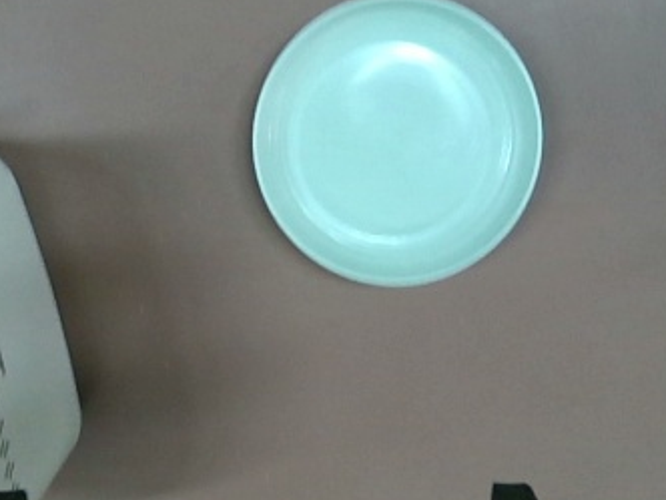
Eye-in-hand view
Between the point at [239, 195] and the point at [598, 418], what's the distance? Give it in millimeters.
321 mm.
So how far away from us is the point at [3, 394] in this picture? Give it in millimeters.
445 mm.
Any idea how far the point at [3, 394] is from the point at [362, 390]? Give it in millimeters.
258 mm.
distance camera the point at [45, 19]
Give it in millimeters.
528 mm.
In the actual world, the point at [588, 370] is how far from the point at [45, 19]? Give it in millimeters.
471 mm.
